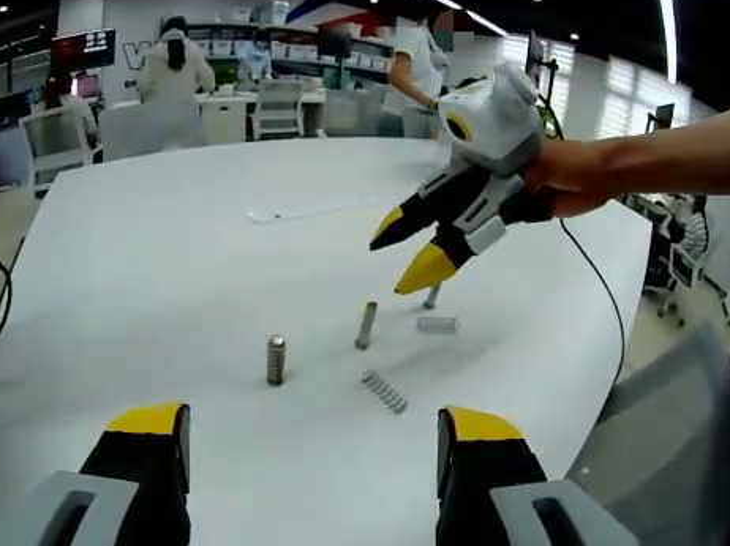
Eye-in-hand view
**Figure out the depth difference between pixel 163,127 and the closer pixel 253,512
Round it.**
Close to 33 inches.

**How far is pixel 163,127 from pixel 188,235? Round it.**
Best guess: 35 inches.

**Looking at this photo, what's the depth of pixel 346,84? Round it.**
Its depth is about 154 inches.

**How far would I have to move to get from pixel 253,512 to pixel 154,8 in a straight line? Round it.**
Best guess: 247 inches.

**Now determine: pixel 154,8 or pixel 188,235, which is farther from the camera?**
Pixel 154,8 is further away.

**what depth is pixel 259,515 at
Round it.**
The camera is 7 inches from pixel 259,515.

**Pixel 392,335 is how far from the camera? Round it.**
15 inches.

